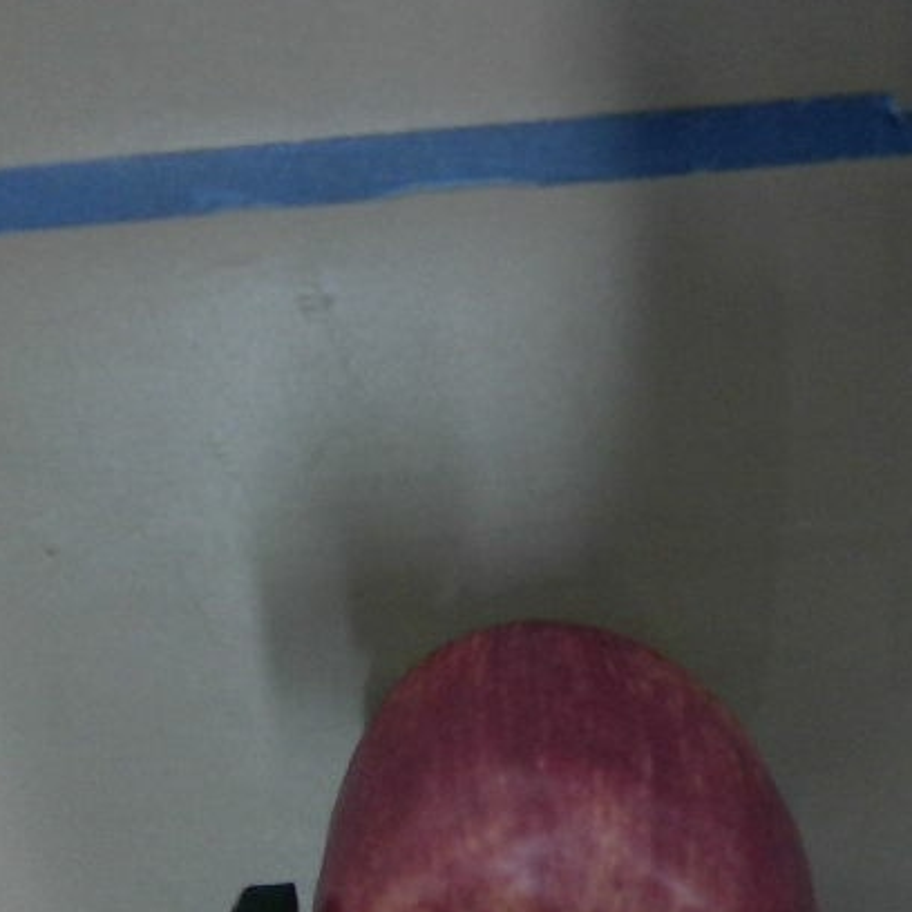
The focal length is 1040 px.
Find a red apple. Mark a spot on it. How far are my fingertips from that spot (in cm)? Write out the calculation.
Where the fingertips would meet: at (611, 901), depth ≈ 16.0 cm
Red apple: at (562, 850), depth ≈ 13.2 cm
Forward = object depth - fingertip depth = 13.2 - 16.0 = -2.8 cm
Right of the fingertips ≈ -0.8 cm
Down from the fingertips ≈ -1.7 cm
Straight-line distance = sqrt(forward^2 + right^2 + down^2) = sqrt((-2.8)^2 + (-0.8)^2 + (-1.7)^2) = 3.4 cm
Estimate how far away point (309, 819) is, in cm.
19.1
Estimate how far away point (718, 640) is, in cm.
18.4
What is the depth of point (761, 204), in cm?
16.5
